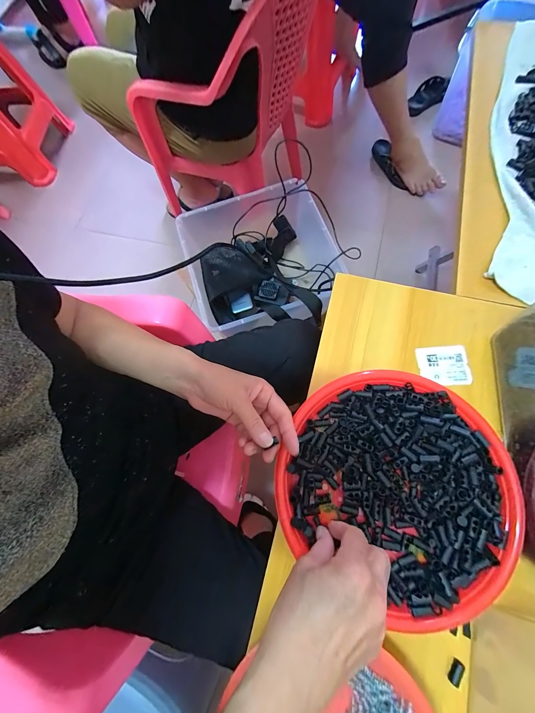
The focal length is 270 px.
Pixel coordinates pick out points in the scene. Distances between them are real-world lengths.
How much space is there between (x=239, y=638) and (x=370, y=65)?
1.42 meters

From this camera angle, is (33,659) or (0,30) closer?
(33,659)

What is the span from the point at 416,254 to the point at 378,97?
547 mm

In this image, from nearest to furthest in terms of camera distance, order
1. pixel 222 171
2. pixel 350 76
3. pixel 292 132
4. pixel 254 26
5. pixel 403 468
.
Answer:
1. pixel 403 468
2. pixel 254 26
3. pixel 222 171
4. pixel 292 132
5. pixel 350 76

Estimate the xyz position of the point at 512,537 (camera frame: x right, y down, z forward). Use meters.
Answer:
(0.239, 0.176, 0.265)

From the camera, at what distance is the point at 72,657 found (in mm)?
308

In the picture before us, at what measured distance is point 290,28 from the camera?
0.49 m

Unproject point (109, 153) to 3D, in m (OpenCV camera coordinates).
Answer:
(-0.937, -1.202, 1.607)

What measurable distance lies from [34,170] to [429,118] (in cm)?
159.0

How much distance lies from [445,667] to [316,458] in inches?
8.64

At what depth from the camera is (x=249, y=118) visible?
0.56 m

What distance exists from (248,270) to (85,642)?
651mm

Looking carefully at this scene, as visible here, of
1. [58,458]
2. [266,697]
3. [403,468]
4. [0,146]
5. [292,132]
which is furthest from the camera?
[0,146]

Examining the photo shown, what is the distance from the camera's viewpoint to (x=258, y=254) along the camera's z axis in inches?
26.21

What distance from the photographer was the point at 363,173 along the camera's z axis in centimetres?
108.5

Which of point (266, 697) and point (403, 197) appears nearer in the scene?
point (266, 697)

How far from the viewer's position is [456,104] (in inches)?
37.67

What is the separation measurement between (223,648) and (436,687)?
0.23m

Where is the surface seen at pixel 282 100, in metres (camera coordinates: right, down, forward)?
(0.035, -0.584, 0.620)

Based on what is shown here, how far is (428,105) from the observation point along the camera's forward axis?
41.80 inches

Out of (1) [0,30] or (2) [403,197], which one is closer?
(2) [403,197]

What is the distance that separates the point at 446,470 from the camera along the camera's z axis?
28.6 centimetres

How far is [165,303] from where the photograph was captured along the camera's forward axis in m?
0.41
